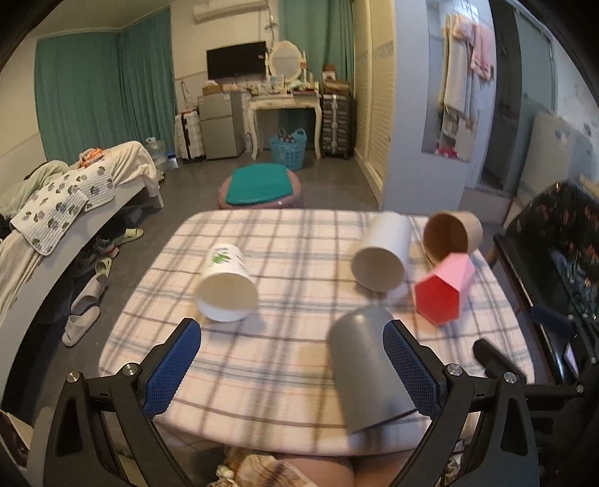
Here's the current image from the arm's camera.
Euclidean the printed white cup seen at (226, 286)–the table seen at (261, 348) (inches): 3.0
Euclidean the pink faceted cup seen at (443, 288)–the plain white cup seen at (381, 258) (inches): 3.2
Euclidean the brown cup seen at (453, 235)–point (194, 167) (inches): 104.9
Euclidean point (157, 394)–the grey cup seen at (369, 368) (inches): 5.7
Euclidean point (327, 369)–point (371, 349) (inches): 2.7
